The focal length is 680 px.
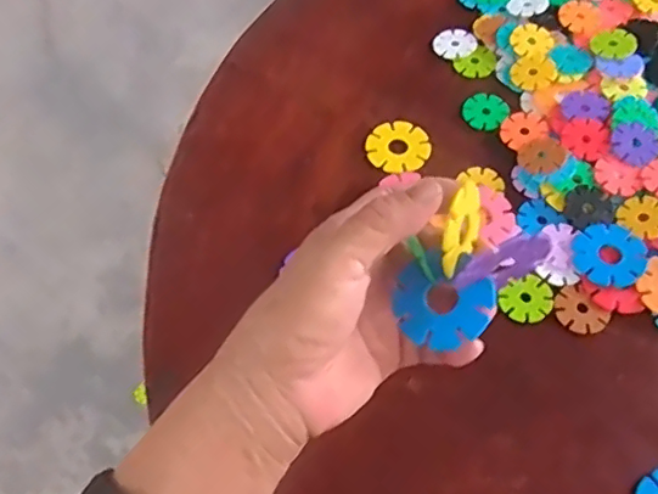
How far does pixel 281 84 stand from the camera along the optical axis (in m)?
0.50

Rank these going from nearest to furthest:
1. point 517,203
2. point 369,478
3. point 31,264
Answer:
point 369,478 → point 517,203 → point 31,264

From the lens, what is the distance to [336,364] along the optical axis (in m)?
0.28

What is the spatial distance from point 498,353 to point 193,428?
19.8cm

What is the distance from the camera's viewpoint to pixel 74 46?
1252 millimetres

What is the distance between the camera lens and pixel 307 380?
268mm

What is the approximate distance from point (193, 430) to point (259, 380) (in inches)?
1.21

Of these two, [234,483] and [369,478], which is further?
[369,478]

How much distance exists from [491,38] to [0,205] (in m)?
0.87

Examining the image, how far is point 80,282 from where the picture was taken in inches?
40.41

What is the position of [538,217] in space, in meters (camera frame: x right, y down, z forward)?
(0.134, -0.019, 0.431)

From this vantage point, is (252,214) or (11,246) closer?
(252,214)

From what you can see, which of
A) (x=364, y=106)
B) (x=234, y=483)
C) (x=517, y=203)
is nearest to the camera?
(x=234, y=483)

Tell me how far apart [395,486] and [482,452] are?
0.166 feet

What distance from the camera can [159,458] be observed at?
0.841 ft

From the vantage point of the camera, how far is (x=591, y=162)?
0.44 metres

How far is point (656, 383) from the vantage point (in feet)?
1.23

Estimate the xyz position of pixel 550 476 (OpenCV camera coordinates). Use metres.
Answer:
(0.117, 0.121, 0.355)

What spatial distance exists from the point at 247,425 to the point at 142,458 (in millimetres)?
41

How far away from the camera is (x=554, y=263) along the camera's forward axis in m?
0.41

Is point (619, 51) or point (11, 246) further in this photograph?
point (11, 246)

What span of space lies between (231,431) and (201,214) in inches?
8.20

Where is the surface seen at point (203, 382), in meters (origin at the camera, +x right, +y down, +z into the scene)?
(-0.049, 0.053, 0.266)
